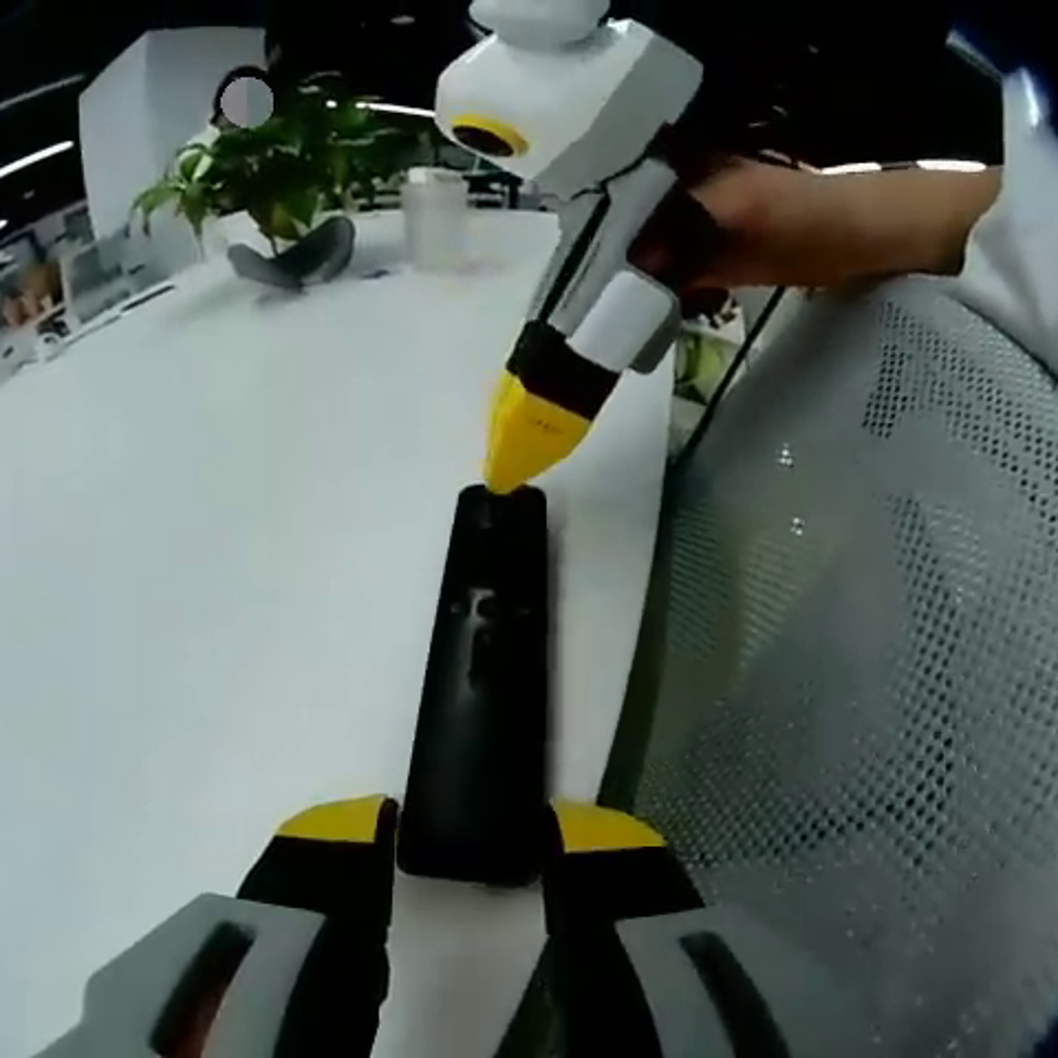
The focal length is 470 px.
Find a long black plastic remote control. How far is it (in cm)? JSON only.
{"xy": [479, 684], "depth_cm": 12.4}
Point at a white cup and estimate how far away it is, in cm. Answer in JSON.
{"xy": [433, 210], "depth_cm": 43.8}
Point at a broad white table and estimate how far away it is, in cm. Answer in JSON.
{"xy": [142, 596], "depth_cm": 17.7}
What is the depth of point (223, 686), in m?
0.150
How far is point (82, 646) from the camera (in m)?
0.157
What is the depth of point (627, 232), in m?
0.099
